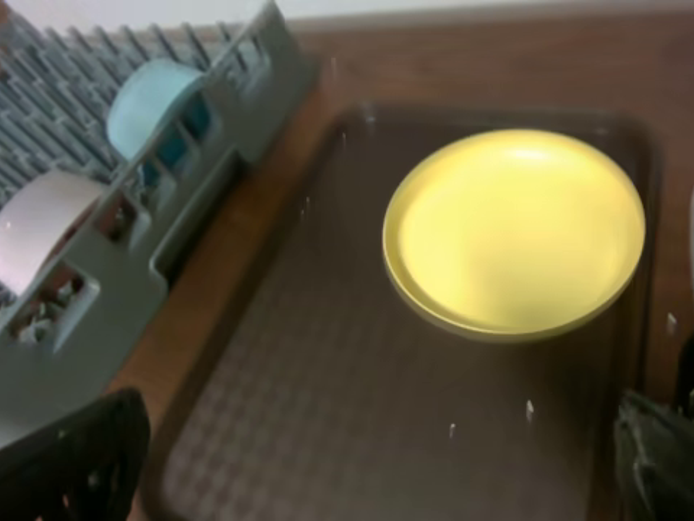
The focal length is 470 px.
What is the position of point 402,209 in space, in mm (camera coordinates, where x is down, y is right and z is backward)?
(-42, 46, -385)

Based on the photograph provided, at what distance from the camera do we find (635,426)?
0.080 meters

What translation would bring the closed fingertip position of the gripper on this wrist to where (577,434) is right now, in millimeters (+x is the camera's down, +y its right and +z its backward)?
(67, 129, -171)

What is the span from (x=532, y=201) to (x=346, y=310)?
168 mm

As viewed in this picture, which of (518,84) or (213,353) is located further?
(518,84)

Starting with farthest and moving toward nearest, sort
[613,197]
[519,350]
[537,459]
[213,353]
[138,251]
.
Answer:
[138,251] → [213,353] → [613,197] → [519,350] → [537,459]

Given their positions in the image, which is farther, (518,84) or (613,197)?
(518,84)

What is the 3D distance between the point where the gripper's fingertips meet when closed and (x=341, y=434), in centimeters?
23.0

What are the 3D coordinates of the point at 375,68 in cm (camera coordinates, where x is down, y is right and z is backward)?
(-21.9, 3.3, -53.3)

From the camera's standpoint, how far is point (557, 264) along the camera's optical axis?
325 mm

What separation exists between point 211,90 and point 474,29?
0.973 ft

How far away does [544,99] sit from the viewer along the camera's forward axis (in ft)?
1.395

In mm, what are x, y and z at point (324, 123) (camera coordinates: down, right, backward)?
(-147, -23, -505)

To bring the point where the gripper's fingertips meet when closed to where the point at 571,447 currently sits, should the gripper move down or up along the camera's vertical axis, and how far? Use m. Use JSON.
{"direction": "down", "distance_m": 0.074}

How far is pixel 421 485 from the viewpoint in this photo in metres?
0.278

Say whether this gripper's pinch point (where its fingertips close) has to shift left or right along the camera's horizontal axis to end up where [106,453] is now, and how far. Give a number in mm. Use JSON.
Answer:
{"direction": "left", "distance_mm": 47}

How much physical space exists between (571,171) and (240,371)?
0.298m

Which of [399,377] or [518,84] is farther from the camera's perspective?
[518,84]

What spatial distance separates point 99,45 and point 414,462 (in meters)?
0.657

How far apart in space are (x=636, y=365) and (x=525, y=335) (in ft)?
0.220

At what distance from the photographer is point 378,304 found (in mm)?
357

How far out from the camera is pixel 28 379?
350 millimetres

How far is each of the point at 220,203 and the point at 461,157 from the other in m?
0.245

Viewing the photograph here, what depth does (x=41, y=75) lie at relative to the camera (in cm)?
70.3

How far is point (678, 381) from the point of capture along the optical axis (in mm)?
262

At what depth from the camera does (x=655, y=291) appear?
0.975ft

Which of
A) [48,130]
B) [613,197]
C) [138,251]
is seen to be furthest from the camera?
[48,130]
